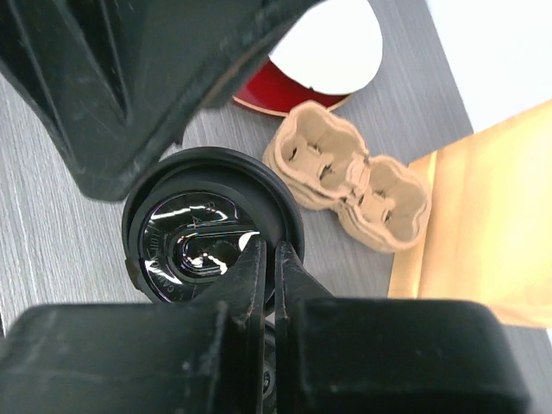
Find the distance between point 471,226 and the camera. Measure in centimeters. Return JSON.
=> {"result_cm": 37.0}
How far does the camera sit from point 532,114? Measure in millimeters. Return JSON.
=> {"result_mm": 345}
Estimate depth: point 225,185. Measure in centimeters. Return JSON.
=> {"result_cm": 13.4}
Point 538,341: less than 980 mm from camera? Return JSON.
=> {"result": true}
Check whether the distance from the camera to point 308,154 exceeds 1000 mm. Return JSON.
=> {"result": false}
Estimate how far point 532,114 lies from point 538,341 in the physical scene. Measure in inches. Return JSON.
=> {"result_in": 15.9}
